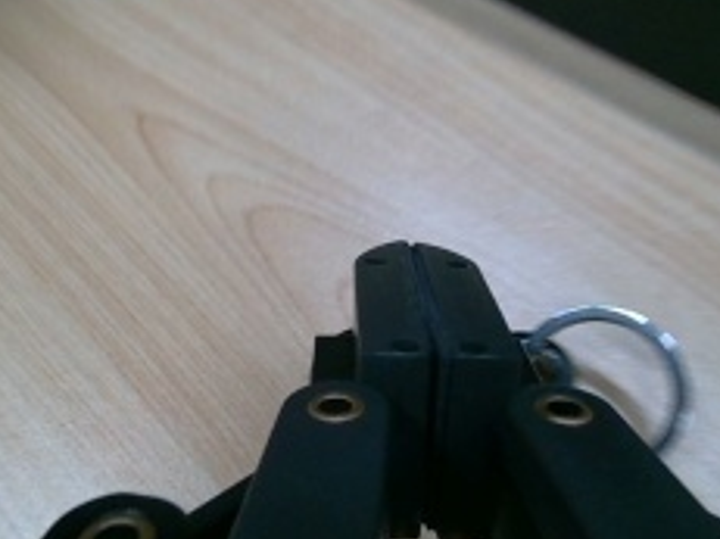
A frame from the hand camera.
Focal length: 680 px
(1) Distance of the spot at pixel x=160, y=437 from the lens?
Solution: 130 mm or so.
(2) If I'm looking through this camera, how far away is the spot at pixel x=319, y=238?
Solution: About 152 mm from the camera.
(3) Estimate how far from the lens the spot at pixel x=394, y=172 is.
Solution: Its depth is about 159 mm.
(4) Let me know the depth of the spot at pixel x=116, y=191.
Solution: Approximately 164 mm.
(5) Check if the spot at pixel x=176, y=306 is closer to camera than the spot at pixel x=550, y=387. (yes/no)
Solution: no
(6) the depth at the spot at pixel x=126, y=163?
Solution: Depth: 169 mm.
